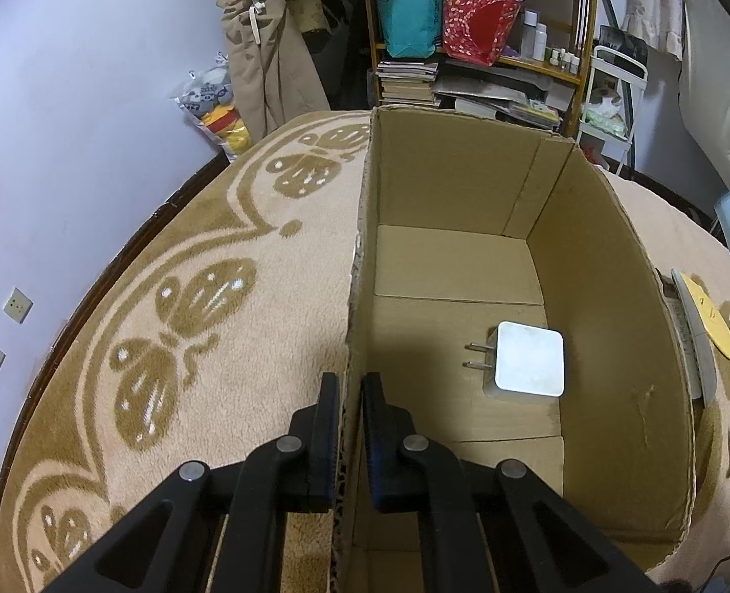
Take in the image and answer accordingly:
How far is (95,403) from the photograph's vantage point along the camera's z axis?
0.653 ft

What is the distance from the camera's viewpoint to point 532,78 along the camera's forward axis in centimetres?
72.0

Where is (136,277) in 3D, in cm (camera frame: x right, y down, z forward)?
(-24.9, -2.2, 28.1)

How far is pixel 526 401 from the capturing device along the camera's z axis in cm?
17.7

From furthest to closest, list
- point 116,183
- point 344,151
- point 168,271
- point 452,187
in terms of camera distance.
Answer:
point 116,183
point 344,151
point 168,271
point 452,187

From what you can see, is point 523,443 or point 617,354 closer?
point 617,354

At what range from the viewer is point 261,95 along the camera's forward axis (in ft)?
2.727

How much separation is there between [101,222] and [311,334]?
0.978m

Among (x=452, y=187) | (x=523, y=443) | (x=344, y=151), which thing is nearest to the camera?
(x=523, y=443)

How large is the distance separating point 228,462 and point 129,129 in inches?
41.22

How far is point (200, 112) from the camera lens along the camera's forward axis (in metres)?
0.806

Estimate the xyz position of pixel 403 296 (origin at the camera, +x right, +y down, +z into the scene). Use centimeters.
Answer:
(2.7, 0.0, 22.2)

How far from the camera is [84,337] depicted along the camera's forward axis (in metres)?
0.240

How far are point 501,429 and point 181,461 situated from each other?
0.218 m

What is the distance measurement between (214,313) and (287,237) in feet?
0.321

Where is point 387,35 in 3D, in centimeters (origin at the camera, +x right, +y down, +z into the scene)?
(7.9, -78.4, 70.8)

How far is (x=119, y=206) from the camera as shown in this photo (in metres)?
0.774

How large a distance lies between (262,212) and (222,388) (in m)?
0.191

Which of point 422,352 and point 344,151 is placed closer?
point 422,352

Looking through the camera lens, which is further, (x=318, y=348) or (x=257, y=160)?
(x=257, y=160)

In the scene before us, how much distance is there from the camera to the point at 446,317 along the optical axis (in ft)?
0.698

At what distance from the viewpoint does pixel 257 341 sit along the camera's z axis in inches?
8.98

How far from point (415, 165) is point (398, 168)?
0.48 inches
